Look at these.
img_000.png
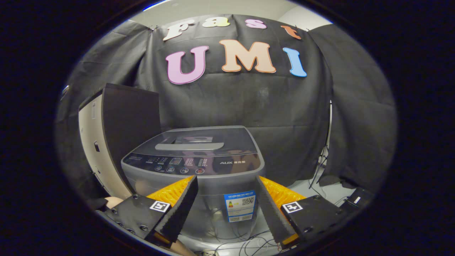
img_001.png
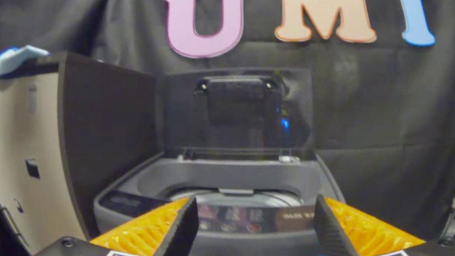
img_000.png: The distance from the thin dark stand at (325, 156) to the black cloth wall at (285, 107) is 0.78 m.
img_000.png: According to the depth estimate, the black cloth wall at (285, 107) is 0.64 m from the camera.
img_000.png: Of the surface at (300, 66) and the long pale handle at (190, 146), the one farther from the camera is the surface at (300, 66).
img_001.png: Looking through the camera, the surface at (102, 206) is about 0.29 m away.
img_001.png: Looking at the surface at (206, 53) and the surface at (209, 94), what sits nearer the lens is the surface at (209, 94).
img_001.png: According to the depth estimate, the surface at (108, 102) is 0.38 m from the camera.
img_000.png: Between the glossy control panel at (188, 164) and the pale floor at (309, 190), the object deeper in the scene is the pale floor.
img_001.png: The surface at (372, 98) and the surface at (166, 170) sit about 0.62 m from each other.
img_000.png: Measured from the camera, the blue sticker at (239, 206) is 0.17 m away.
